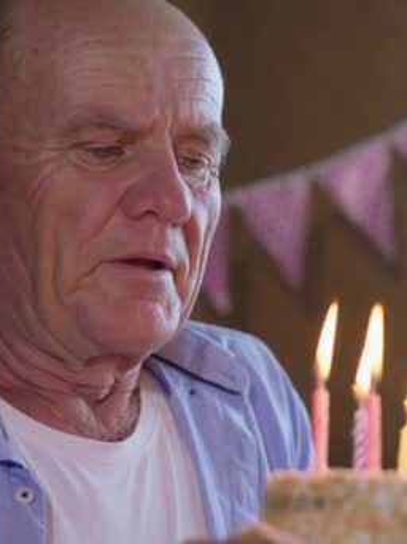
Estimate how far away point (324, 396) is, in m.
1.085
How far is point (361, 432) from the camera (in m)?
1.097
